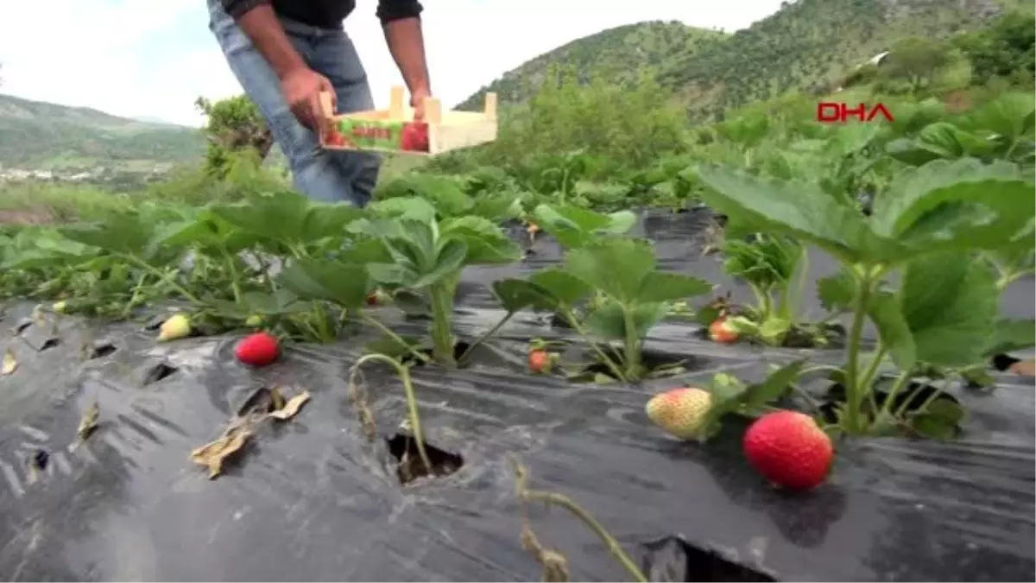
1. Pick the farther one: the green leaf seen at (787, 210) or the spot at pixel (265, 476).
the spot at pixel (265, 476)
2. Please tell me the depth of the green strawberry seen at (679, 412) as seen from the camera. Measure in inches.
24.5in
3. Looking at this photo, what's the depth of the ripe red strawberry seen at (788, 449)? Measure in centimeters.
56.3cm
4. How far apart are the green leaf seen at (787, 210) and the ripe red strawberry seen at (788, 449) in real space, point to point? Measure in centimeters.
11.4cm
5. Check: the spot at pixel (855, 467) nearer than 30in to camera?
yes
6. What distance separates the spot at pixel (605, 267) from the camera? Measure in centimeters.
67.2cm
